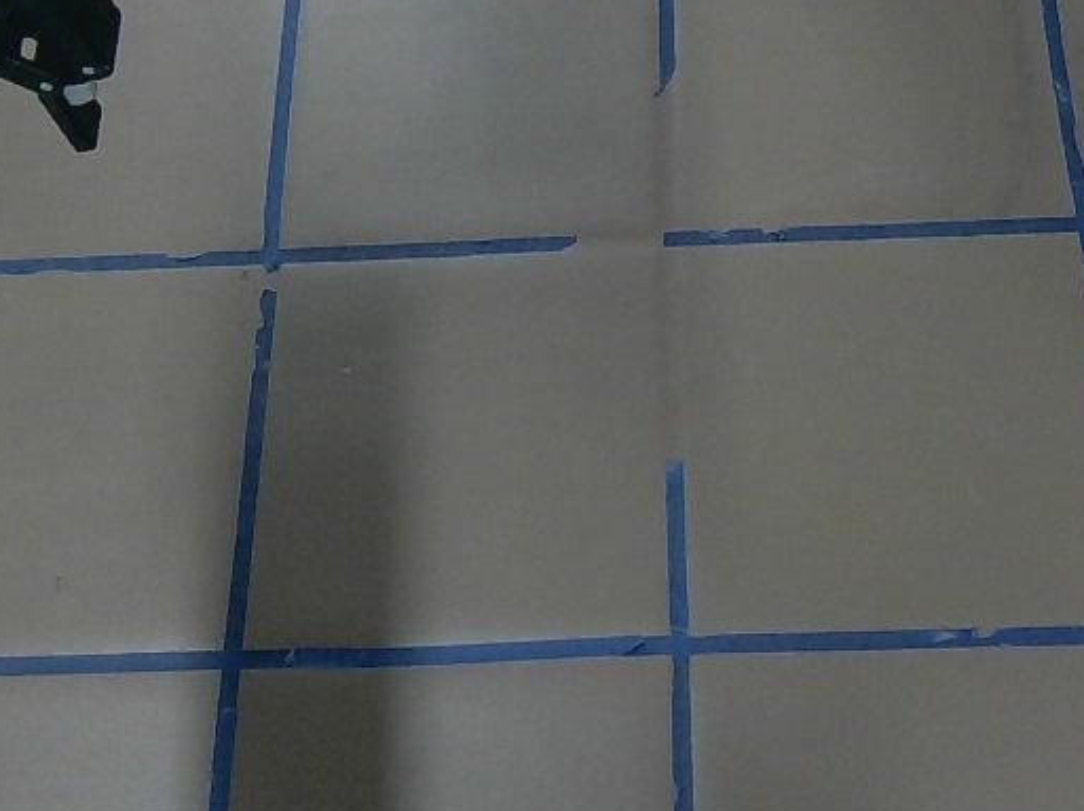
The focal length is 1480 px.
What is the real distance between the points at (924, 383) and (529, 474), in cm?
22.9
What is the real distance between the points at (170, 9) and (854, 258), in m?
0.48
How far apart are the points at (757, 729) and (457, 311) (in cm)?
29.1
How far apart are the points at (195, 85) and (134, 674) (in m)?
0.37
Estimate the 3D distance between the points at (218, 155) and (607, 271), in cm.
25.9
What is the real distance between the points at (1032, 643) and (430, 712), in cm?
31.9
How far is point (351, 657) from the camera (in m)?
0.79
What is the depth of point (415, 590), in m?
0.80
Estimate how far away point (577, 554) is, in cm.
80.7
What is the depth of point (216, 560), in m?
0.82
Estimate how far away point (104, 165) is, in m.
0.93
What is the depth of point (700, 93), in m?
0.92
